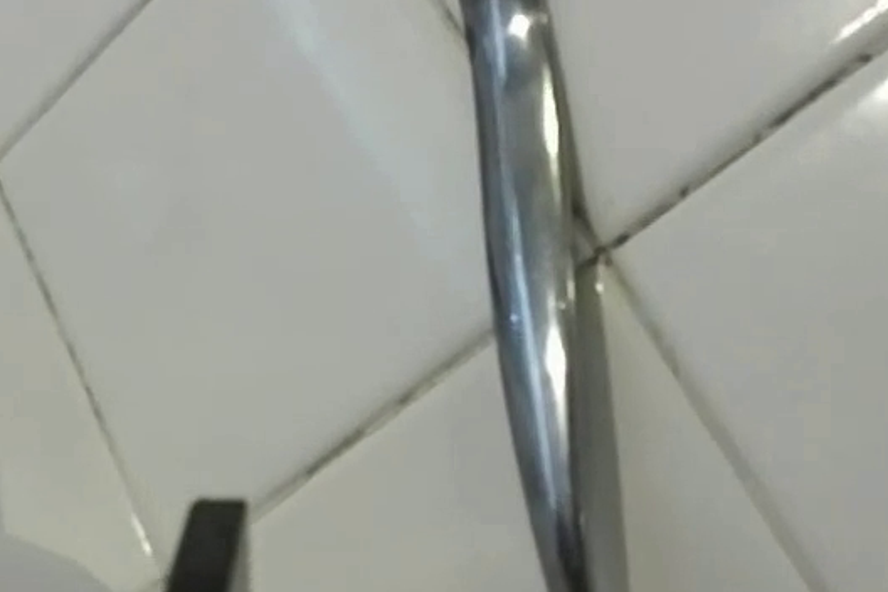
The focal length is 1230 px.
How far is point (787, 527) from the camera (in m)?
0.187
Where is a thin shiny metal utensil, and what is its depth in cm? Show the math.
Position in the image: (552, 350)
Edge pixels: (503, 390), (606, 373)
Size in the image = sqrt((606 - 503)^2 + (390 - 373)^2) = 104 px
Actual size ≈ 1.8 cm
Depth = focal length * actual size / size in the image = 1230 * 1.8 / 104 = 21.3 cm
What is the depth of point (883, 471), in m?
0.180
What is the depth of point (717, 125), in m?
0.197
